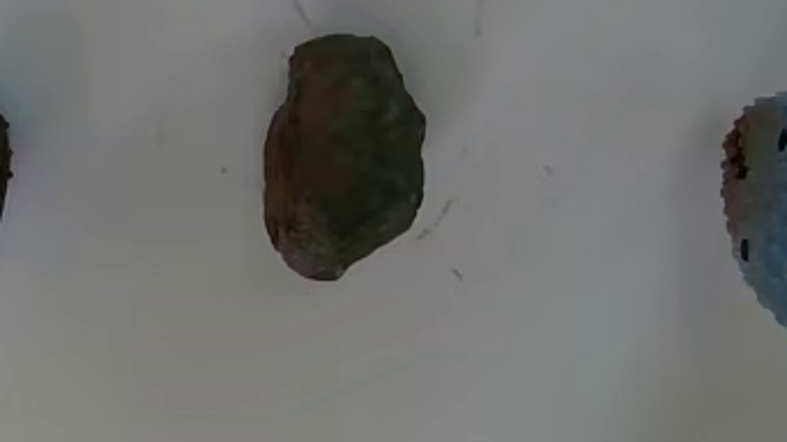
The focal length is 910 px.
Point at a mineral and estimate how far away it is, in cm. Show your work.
Location: (341, 153)
Endpoints: (344, 35), (344, 272)
Size in the image = 272 − 35 = 237 px
Physical size ≈ 2.8 cm
Distance = focal length × physical size ÷ size in the image = 910 × 2.8 ÷ 237 = 10.8 cm
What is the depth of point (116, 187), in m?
0.122
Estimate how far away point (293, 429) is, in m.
0.135
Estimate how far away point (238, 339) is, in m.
0.130
